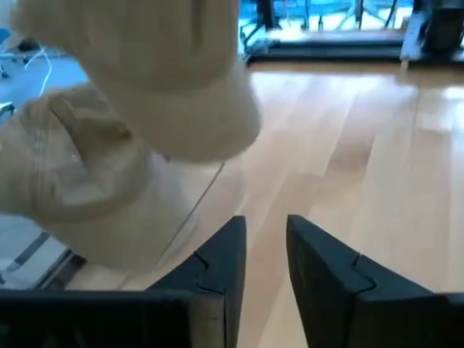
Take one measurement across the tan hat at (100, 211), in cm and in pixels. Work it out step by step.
Physical span ≈ 20.8 cm
Opposite edges: (11, 119), (154, 266)
Span in pixels = √((154 − 11)² + (266 − 119)²) = 205 px
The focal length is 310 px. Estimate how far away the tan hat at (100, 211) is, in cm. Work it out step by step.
Depth = focal length × physical span / span in pixels = 310 × 20.8 / 205 = 31.5 cm
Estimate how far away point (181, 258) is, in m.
0.362
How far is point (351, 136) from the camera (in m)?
0.456
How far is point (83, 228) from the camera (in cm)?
33.2
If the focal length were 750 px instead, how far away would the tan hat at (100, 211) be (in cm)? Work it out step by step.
Depth = focal length × physical span / span in pixels = 750 × 20.8 / 205 = 76.1 cm
